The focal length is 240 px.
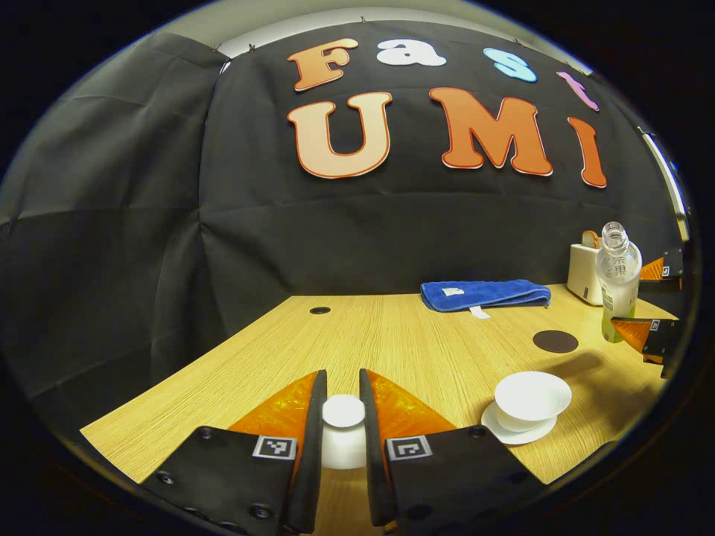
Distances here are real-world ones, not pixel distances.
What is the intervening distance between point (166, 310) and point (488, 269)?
36.10 inches

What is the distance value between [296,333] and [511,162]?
0.751m

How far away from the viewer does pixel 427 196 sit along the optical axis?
24.08 inches

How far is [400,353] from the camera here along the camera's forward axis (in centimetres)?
37.6

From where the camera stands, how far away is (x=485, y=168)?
1.779ft

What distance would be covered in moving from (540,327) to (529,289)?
0.162m

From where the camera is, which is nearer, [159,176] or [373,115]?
[159,176]

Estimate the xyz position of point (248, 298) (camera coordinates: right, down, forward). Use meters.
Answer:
(-0.364, 0.115, 0.732)

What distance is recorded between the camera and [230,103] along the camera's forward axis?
21.75 inches

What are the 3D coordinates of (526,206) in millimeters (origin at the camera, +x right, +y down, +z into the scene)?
(496, -202, 544)

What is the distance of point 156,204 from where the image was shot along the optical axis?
0.440m

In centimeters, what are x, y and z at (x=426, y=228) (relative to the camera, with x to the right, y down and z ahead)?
(19.4, -12.6, 64.0)

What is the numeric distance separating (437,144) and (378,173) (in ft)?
0.652

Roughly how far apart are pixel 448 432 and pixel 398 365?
0.953 feet

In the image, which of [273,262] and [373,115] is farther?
[273,262]

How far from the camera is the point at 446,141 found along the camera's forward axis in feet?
1.791

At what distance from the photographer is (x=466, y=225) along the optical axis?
611 millimetres

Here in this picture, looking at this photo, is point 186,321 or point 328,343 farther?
point 186,321

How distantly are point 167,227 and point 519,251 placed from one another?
1.003 m

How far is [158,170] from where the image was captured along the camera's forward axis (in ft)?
1.382

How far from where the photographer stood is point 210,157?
0.589 metres
